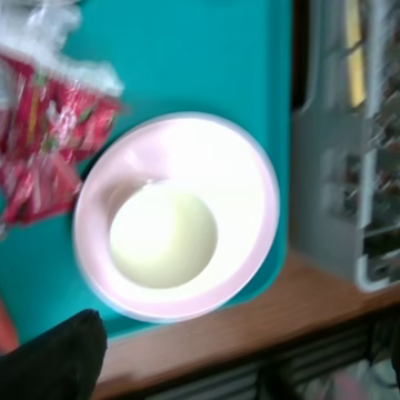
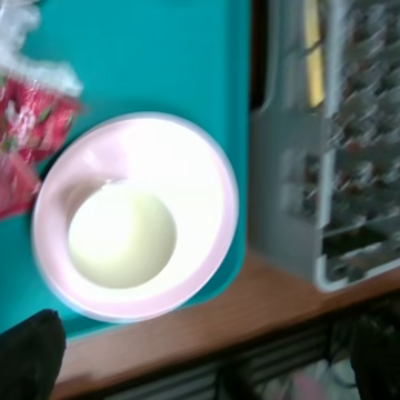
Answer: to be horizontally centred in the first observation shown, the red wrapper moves right.
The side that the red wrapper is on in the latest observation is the left.
